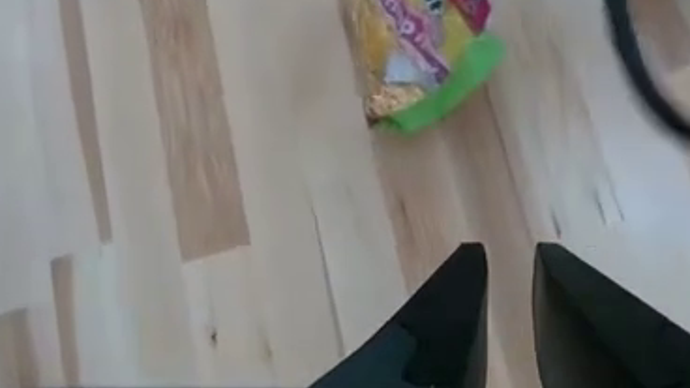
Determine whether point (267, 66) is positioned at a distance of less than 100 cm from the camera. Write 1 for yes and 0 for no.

1

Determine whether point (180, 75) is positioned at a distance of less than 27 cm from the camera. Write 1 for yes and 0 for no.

0

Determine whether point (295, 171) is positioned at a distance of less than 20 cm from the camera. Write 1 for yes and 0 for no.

0

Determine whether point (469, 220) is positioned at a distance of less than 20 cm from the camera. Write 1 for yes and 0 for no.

0

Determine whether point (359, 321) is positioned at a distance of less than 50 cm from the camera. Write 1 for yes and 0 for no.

1

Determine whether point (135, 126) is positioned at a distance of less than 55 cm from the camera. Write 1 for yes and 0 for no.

1

